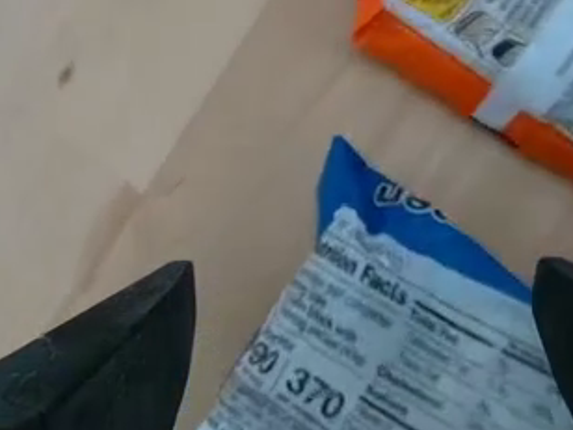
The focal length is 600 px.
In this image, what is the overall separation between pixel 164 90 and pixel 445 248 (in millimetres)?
84

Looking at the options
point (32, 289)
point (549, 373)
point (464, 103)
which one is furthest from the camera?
point (32, 289)

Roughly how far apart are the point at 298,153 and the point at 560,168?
6.4cm

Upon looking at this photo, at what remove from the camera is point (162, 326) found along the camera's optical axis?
0.089 meters

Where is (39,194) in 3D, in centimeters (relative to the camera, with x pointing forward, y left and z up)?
(16.3, 6.5, 0.6)

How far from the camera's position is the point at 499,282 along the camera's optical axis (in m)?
0.116

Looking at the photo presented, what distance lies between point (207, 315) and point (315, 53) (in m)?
0.073

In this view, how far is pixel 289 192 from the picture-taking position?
0.154m

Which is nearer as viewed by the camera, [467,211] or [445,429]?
[445,429]

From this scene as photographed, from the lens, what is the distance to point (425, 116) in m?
0.149

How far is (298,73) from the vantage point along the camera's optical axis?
0.505ft

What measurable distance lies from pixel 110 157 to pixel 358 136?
65 millimetres

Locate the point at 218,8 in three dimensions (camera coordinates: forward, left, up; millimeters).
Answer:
(157, 18, 54)

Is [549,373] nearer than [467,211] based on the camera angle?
Yes

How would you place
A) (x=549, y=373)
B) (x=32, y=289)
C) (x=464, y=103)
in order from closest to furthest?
1. (x=549, y=373)
2. (x=464, y=103)
3. (x=32, y=289)

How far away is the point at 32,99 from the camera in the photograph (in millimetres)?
164

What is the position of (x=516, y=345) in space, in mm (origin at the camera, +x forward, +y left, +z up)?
(111, -43, -24)

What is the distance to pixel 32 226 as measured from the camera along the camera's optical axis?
0.536 ft

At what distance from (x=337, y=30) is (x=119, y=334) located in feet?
0.339

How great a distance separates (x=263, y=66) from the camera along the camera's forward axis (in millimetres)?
155

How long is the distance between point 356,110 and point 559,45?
0.164 ft

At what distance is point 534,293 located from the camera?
4.18 inches

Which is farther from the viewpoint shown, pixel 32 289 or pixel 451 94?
pixel 32 289
